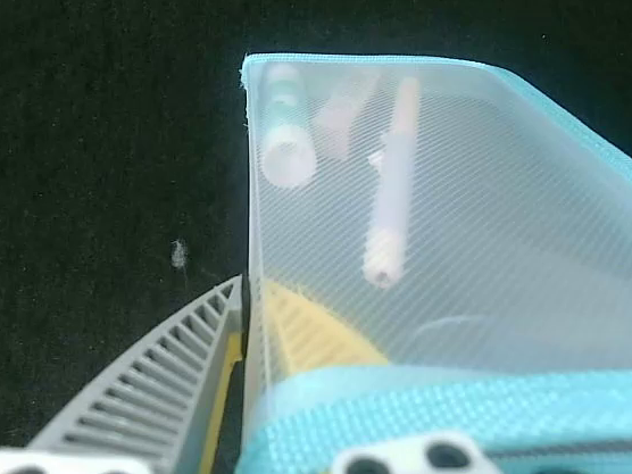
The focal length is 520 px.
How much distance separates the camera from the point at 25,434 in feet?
0.76

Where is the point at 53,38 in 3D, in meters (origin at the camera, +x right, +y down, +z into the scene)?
(-0.128, -0.097, 0.247)

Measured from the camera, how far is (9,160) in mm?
242

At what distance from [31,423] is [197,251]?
10.5cm

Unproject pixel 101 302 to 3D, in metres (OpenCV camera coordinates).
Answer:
(-0.099, 0.030, 0.238)

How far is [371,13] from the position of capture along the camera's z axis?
255 millimetres

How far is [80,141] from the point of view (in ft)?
0.80

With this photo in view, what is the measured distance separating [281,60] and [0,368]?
0.640 ft

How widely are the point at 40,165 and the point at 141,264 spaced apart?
0.222 feet

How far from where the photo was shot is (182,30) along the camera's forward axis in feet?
0.82

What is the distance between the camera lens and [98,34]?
24.8 centimetres

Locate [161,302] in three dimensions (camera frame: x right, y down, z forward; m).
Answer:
(-0.071, 0.030, 0.239)

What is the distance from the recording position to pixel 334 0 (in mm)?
255

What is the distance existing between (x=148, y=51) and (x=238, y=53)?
1.72 inches

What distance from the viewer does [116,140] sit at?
0.802ft

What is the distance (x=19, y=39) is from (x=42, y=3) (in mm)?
21

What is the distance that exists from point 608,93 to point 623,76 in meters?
0.01

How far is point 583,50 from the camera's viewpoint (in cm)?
25.9
